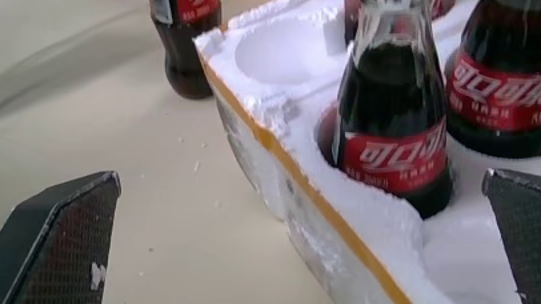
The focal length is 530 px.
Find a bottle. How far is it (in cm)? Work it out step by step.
Pixel: (388, 144)
Endpoints: (340, 87), (441, 79)
Size in pixels = √((441 − 340)² + (87 − 79)²) = 101 px
Actual size ≈ 4.1 cm
Distance = focal length × actual size / size in pixels = 530 × 4.1 / 101 = 21.5 cm
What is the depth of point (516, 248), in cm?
9.2
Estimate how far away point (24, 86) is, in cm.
48.9
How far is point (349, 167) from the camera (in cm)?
23.7
